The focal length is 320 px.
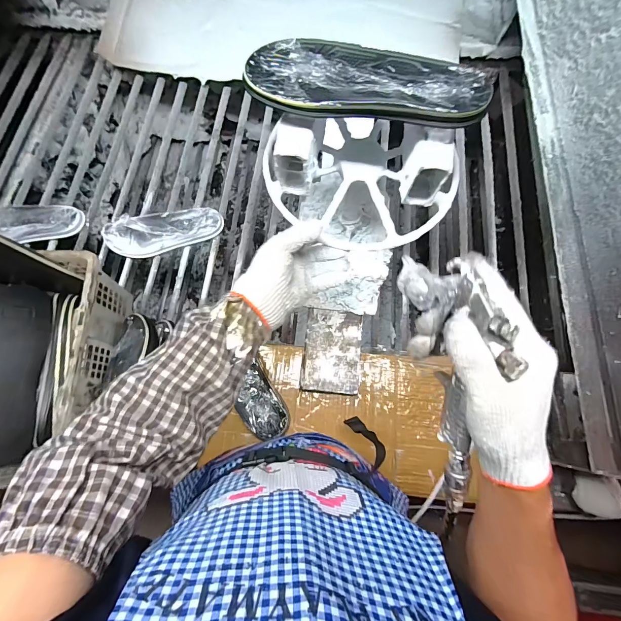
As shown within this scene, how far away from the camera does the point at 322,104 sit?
35.0 cm

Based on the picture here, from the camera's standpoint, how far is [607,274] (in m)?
0.482

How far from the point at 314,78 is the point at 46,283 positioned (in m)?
0.612

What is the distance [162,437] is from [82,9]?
1.284m

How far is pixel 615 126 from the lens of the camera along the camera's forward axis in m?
0.496

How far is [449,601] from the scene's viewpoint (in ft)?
0.785

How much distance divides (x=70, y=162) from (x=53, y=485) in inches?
41.49

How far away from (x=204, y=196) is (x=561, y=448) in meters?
1.288

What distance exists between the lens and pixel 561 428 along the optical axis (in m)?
0.573

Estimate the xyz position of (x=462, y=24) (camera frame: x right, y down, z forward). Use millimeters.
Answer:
(422, -796, 890)

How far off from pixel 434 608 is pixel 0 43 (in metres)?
1.560

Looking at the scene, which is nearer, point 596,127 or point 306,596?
point 306,596

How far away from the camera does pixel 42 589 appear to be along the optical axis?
187 millimetres

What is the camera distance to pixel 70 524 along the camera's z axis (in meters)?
0.220

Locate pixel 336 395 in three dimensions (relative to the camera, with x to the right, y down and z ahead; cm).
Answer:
(4.9, 16.4, 62.3)

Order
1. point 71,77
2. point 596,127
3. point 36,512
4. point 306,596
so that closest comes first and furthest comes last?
point 306,596, point 36,512, point 596,127, point 71,77

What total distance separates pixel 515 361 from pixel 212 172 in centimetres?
126.6

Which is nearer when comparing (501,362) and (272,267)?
(501,362)

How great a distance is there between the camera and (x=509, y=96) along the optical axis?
876 mm

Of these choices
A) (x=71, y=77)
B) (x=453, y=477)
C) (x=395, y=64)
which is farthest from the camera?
(x=71, y=77)

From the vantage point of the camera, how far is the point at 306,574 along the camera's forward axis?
0.214 meters

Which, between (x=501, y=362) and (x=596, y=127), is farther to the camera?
(x=596, y=127)

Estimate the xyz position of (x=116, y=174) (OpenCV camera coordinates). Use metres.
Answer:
(-0.650, -0.455, 1.076)
